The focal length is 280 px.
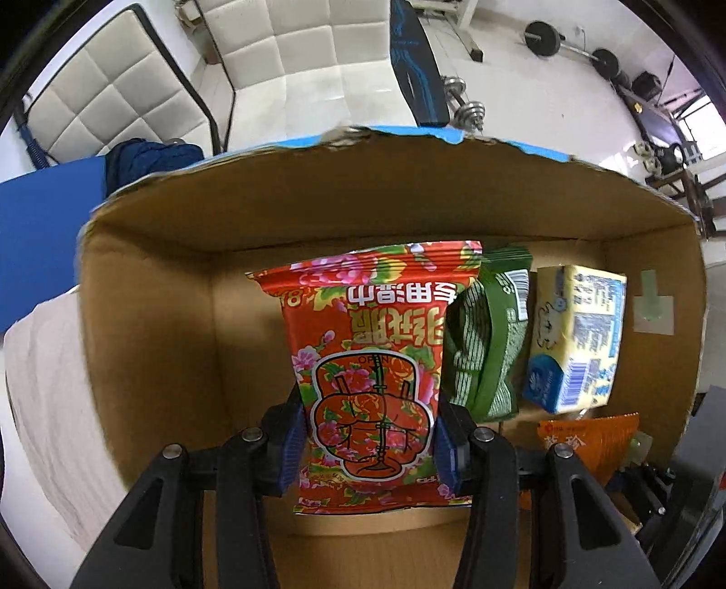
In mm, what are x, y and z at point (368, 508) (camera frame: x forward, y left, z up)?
(88, -2, -79)

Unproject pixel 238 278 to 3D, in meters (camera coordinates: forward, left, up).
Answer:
(0.170, 0.083, 0.019)

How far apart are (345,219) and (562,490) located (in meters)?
0.138

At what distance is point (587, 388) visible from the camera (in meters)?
0.127

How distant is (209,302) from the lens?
0.163 metres

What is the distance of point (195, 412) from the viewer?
0.445 ft

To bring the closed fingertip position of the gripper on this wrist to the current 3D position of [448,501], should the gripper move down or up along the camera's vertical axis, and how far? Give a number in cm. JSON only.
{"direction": "down", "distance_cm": 4.1}

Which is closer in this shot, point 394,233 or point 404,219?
point 404,219

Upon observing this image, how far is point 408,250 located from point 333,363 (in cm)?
4.3

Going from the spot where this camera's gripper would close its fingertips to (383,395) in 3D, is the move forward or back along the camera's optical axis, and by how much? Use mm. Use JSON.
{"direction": "back", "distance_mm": 42}

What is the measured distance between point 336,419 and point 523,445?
0.588 feet

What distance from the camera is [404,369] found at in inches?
3.39

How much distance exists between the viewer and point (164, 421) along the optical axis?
10.7 cm

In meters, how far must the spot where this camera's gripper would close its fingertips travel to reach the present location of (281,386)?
0.072

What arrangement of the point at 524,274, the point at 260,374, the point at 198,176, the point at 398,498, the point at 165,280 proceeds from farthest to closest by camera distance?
the point at 260,374 > the point at 524,274 > the point at 165,280 > the point at 398,498 > the point at 198,176

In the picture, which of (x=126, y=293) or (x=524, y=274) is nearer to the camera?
(x=126, y=293)

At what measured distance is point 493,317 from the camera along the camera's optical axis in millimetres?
134

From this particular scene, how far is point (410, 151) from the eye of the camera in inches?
2.73

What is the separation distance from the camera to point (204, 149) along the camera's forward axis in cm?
47.9

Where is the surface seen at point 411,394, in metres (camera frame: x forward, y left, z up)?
(0.087, -0.015, -0.029)

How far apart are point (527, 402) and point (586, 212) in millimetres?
139

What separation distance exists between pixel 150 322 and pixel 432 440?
0.137 metres

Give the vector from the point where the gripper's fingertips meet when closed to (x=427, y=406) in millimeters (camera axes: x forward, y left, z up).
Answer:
(-43, -21, 2)

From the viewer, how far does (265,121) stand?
487 millimetres

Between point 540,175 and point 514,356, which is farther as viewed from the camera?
point 514,356

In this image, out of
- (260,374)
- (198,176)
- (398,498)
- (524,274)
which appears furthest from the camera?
(260,374)
